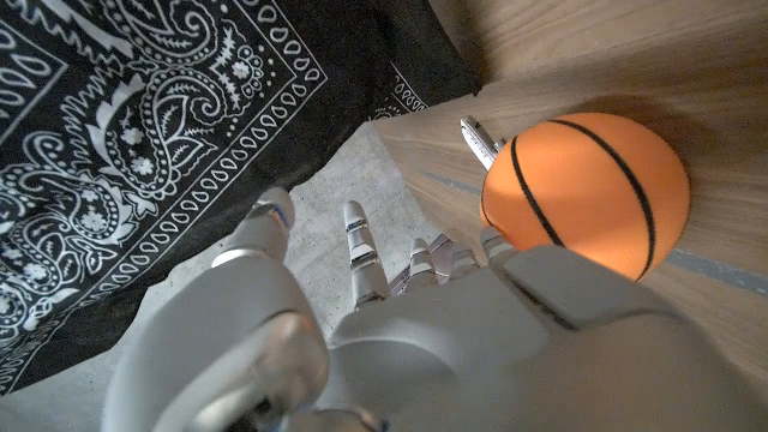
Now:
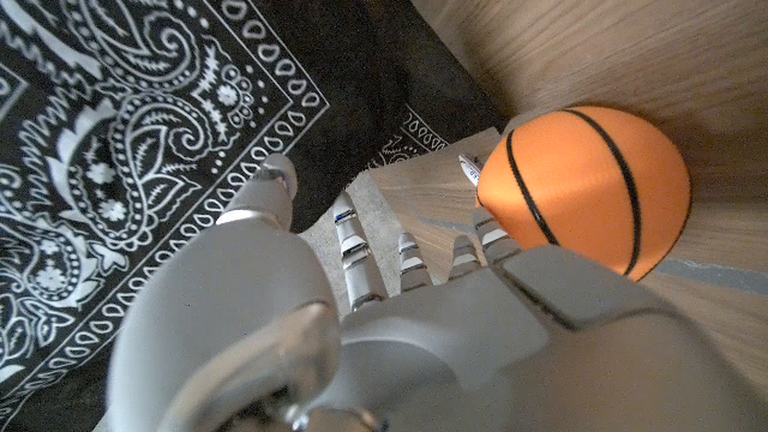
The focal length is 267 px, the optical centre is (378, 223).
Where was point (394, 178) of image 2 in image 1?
[394, 129]
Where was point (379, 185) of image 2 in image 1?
[380, 134]
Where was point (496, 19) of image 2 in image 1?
out of view
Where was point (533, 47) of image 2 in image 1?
[541, 22]
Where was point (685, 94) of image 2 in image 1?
[680, 97]
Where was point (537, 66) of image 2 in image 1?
[542, 43]
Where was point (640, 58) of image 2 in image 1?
[644, 54]
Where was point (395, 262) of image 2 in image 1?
[394, 211]
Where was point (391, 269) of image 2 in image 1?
[390, 217]
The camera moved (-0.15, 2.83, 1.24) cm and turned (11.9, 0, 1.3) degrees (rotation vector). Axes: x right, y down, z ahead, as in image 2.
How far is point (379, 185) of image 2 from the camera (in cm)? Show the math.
In image 1: (380, 134)
Lens distortion: small
Without the rotation = (380, 134) rotated by (-11.9, 0, -1.3) degrees = (379, 192)
Parallax in y = 192 - 185 = 7 px, too small to triangulate
Depth ≈ 78.2 cm
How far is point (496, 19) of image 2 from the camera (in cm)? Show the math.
In image 1: out of view, so can't triangulate
Depth ≈ 20.5 cm
